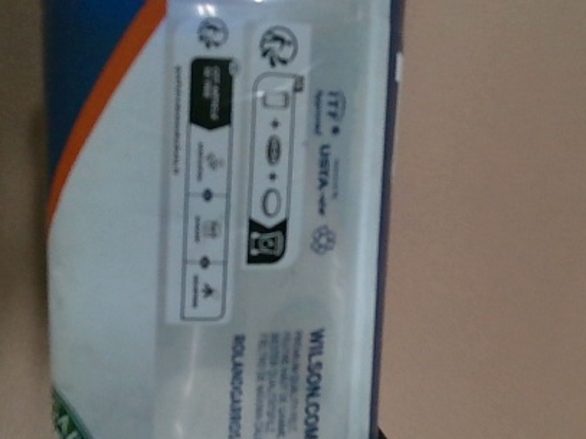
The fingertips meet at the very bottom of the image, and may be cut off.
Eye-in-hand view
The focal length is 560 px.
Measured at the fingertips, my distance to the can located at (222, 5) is twelve centimetres.
